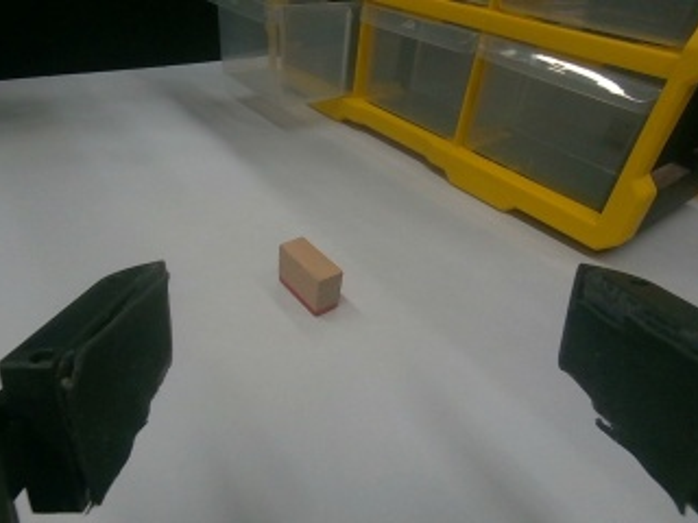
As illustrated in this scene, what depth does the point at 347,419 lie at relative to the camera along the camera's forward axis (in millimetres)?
193

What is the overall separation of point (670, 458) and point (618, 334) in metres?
0.019

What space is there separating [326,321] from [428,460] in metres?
0.082

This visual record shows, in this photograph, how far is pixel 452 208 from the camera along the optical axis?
338 millimetres

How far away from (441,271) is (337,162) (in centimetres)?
14.7

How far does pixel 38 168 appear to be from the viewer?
0.328m

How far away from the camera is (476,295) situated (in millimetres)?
265

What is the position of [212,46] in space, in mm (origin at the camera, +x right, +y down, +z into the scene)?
(-171, -269, 582)

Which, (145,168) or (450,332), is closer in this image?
(450,332)

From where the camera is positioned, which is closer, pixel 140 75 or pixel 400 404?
pixel 400 404

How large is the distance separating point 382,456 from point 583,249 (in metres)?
0.205

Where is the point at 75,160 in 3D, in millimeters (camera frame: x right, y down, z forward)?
(-207, -77, 345)

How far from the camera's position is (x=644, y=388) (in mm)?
78

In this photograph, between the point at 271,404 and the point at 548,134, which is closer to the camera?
the point at 271,404

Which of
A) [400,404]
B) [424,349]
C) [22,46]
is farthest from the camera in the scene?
[22,46]

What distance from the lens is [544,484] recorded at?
0.179 m

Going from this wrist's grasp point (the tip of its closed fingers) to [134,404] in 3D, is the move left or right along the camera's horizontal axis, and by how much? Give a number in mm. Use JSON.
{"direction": "left", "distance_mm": 38}

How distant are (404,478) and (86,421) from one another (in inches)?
5.42

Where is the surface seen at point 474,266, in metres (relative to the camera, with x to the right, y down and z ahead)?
(0.073, 0.003, 0.286)

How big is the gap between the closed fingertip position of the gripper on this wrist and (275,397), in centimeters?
10.4

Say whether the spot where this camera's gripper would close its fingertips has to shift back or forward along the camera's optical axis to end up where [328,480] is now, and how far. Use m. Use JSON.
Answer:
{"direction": "forward", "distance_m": 0.059}

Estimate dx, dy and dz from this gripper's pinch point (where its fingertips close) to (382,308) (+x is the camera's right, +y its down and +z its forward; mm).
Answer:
(16, 18, 135)

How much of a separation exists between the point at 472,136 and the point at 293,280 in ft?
0.634

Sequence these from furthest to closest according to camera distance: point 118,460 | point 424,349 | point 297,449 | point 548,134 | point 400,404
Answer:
point 548,134 → point 424,349 → point 400,404 → point 297,449 → point 118,460

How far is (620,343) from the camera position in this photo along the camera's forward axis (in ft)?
0.269

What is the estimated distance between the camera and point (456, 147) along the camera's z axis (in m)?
0.364

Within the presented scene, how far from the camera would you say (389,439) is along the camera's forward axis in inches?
7.39
